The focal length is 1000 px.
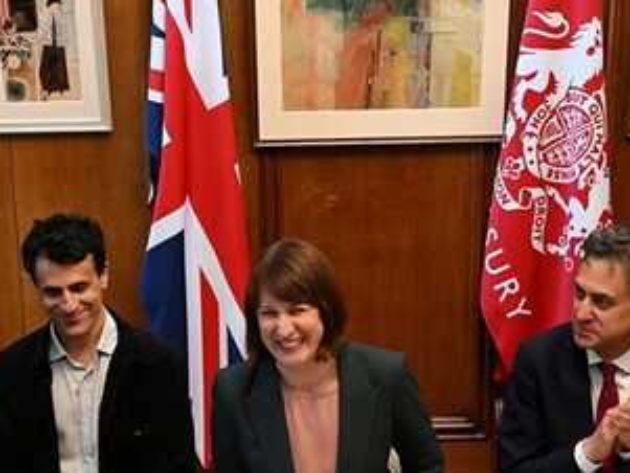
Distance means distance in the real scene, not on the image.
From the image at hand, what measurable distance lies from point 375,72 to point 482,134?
380 mm

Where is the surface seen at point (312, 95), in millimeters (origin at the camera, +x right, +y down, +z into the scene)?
(-3, -427, 3072)

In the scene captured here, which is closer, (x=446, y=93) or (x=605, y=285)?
(x=605, y=285)

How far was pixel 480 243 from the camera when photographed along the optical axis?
10.4 ft

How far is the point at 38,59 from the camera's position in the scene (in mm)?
3089

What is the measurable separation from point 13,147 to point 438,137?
1306mm

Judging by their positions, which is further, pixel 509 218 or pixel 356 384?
pixel 509 218

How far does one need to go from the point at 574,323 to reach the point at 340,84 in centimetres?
127

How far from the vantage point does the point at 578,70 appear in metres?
2.89

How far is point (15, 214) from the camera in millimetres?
3202

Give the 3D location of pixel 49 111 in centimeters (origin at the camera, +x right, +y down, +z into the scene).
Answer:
(-80, -37, 312)

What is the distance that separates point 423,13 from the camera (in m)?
3.03

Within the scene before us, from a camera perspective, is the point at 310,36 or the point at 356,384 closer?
the point at 356,384

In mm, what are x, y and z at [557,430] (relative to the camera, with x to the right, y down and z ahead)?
(520, 414, 2081)

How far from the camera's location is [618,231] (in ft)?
6.82

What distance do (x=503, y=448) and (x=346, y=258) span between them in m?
1.17

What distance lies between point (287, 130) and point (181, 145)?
338mm

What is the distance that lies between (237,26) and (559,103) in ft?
3.25

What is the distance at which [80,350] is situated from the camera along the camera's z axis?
228 centimetres

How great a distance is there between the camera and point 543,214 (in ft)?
9.79

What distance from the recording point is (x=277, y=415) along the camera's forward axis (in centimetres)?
199
